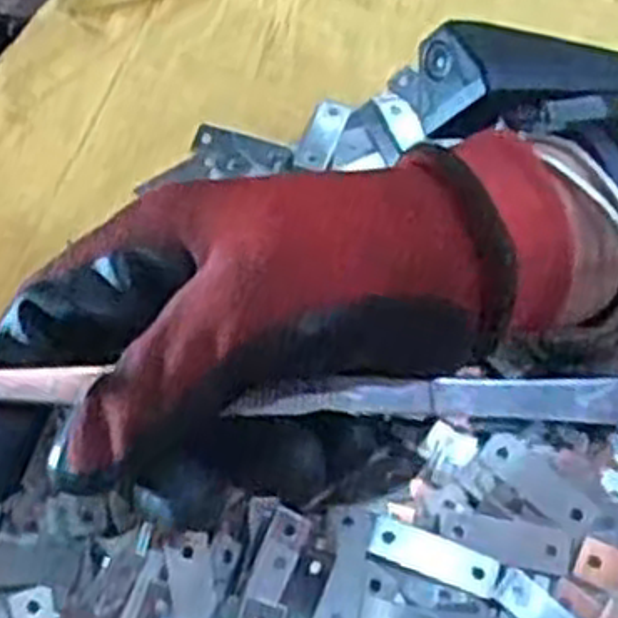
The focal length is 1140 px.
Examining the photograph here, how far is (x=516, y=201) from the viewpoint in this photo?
28.9 centimetres

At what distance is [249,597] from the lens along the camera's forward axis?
0.31 m

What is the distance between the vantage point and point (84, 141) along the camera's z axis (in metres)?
0.41

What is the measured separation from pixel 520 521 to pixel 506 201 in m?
0.10

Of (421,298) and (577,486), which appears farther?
(577,486)

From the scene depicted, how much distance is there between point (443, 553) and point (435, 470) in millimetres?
24

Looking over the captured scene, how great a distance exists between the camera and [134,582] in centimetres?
31.6

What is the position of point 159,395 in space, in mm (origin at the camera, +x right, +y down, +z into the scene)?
(-35, 20, 265)

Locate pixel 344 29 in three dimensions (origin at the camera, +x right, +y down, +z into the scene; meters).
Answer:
(0.014, -0.108, 0.432)

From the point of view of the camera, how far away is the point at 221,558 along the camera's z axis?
321mm

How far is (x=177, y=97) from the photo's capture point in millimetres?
421

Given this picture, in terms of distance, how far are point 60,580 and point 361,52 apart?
0.22 meters

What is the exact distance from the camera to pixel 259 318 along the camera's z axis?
0.26 m

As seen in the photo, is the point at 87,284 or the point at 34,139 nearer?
the point at 87,284

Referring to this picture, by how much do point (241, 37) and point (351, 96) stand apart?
4.9 centimetres

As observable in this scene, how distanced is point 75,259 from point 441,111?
4.73 inches

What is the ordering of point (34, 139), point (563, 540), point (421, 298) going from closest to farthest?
point (421, 298) < point (563, 540) < point (34, 139)

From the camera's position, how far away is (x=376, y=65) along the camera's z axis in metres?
0.43

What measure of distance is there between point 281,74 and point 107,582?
203 millimetres

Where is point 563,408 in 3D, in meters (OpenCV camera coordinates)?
(0.071, 0.028, 0.327)

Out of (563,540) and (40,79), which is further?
(40,79)

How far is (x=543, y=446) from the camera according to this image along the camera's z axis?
0.34m

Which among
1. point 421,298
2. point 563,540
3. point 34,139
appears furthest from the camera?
point 34,139
